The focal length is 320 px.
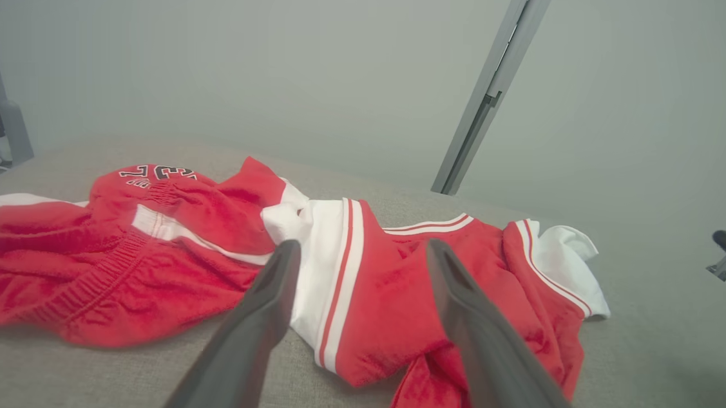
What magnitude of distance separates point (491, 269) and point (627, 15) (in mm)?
681

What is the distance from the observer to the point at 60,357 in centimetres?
15.1

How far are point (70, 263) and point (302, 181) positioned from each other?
0.230 metres

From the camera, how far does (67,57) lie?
0.590 metres

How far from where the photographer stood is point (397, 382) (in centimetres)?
18.4

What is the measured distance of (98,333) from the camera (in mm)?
156

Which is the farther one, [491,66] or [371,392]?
[491,66]

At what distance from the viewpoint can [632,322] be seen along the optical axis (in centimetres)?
30.7

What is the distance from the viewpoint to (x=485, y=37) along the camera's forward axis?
62.0 cm

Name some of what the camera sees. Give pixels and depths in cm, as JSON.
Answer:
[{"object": "garment", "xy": [380, 282], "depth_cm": 20.2}]

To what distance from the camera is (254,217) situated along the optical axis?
23.0 centimetres

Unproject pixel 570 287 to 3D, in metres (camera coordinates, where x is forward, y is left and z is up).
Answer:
(0.286, -0.195, -0.079)

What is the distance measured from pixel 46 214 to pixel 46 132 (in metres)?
0.681

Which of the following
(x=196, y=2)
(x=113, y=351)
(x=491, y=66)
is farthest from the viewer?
(x=491, y=66)

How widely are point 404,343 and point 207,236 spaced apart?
0.142m

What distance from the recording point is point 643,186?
79.1 centimetres

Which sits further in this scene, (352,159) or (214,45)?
(352,159)

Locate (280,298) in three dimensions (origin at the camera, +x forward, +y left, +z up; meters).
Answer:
(0.080, 0.021, -0.025)
